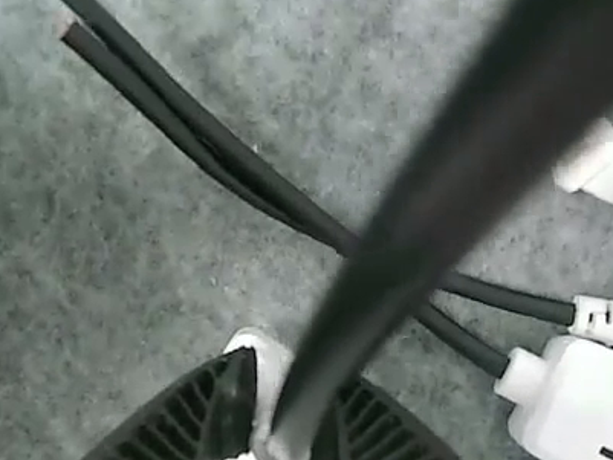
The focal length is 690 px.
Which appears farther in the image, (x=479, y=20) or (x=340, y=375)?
(x=479, y=20)

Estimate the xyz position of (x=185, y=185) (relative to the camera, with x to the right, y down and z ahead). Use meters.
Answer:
(-0.028, -0.010, 0.160)

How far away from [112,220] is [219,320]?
3.3cm

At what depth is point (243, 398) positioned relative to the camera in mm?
114

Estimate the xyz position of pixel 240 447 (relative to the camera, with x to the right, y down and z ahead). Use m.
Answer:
(-0.011, 0.037, 0.116)

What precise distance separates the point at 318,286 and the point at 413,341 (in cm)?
2.6

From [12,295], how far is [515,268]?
116 millimetres

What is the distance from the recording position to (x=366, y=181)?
0.530 ft

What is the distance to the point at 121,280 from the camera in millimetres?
158

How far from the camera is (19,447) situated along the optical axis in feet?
0.513

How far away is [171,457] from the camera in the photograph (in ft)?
0.322

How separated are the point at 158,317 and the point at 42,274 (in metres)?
0.028

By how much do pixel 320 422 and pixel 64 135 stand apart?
0.090m

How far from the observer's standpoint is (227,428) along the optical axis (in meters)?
0.110

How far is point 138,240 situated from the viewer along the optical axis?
6.26 inches

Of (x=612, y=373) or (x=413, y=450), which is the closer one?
(x=413, y=450)

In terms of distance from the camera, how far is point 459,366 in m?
0.161

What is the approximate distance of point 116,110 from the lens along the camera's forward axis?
160mm

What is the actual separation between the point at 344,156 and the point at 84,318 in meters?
0.070

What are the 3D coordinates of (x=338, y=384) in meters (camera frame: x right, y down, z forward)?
(0.005, 0.026, 0.116)

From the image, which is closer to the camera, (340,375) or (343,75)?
(340,375)
